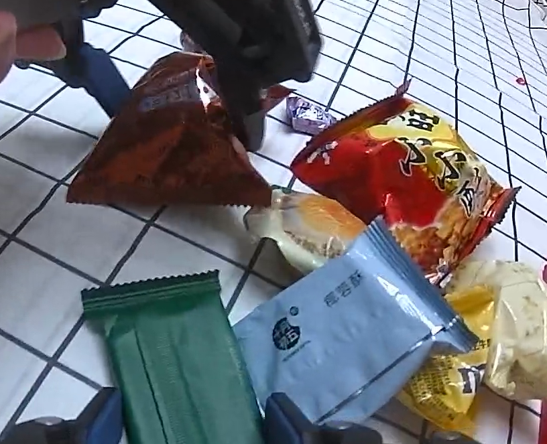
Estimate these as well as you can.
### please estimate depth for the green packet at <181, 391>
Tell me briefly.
Somewhere near 14.1 centimetres.

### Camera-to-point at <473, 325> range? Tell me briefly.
Looks like 17.5 centimetres.

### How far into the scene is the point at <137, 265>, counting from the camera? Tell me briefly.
About 20.2 centimetres.

